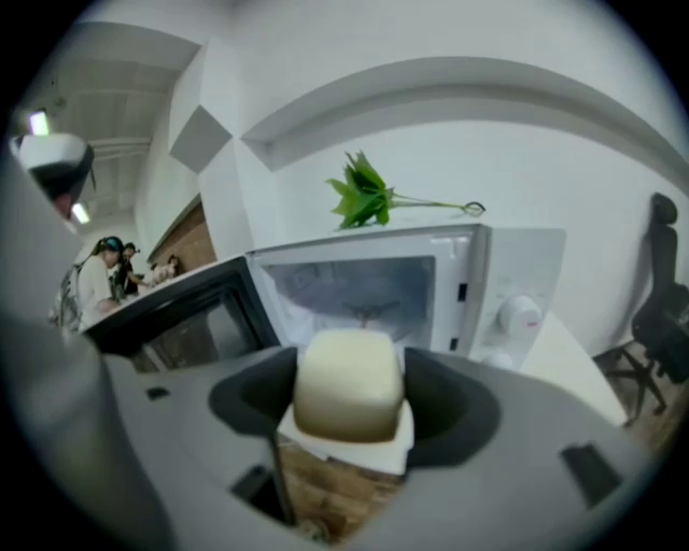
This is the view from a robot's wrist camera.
I want to know how far point (202, 338) is from the camera.
A. 0.065 metres
B. 0.202 metres
C. 0.115 metres
B. 0.202 metres
Which is the more faraway one, the leafy plant seen at (361, 194) or point (417, 378)?
A. the leafy plant seen at (361, 194)
B. point (417, 378)
A. the leafy plant seen at (361, 194)
Point (461, 336) and point (476, 198): which one is nearer to the camera?
A. point (476, 198)
B. point (461, 336)
B. point (461, 336)
distance from the leafy plant seen at (361, 194) to point (381, 150)?
A. 0.916 metres
B. 0.091 metres
C. 0.425 metres
D. 0.197 metres
C. 0.425 metres
What distance separates point (236, 234) from the camera?
A. 0.297 metres
B. 0.641 metres
C. 0.138 metres
B. 0.641 metres
From the camera's point of view, is point (381, 150) more than 0.2 metres away?
A. Yes
B. No
A. Yes
